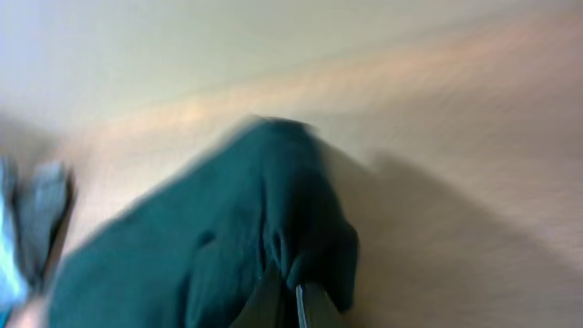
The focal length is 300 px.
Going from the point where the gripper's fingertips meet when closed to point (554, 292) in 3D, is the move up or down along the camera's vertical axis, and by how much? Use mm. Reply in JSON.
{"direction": "down", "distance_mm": 31}

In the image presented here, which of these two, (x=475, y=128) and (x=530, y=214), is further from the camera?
(x=475, y=128)

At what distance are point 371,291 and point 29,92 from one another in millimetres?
619

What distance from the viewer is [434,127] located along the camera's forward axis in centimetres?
22.2

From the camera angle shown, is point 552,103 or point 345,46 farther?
point 345,46

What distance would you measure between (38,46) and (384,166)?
44.1cm

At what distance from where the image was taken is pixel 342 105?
279 mm

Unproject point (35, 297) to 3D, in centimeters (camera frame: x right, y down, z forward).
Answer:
(-36.8, 19.6, 42.7)

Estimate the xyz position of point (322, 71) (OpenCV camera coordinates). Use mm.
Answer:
(35, -96, 312)

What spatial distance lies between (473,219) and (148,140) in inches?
17.43

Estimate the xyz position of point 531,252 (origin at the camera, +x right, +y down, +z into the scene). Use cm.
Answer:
(13.3, 4.9, 16.0)

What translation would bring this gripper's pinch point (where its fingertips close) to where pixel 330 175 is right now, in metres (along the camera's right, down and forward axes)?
(0.035, -0.024, 0.157)

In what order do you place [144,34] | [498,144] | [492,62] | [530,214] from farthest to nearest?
[144,34] > [492,62] > [498,144] > [530,214]

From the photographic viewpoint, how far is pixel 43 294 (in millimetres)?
420

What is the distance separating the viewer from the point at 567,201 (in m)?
0.16

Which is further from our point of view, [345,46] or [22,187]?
[22,187]

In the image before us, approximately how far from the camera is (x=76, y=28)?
32.5 cm

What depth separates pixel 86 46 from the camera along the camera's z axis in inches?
13.81

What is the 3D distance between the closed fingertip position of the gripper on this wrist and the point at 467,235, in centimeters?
13.9

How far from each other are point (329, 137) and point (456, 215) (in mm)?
123

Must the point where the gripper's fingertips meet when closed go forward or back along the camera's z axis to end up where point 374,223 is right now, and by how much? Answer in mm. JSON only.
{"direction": "forward", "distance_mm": 119}

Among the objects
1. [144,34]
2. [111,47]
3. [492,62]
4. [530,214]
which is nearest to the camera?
[530,214]

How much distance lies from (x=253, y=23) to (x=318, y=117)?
0.11 m

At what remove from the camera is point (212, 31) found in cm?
29.1

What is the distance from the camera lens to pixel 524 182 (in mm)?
176

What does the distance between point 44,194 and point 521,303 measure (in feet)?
2.14

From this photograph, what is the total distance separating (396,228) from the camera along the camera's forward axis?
0.669 feet
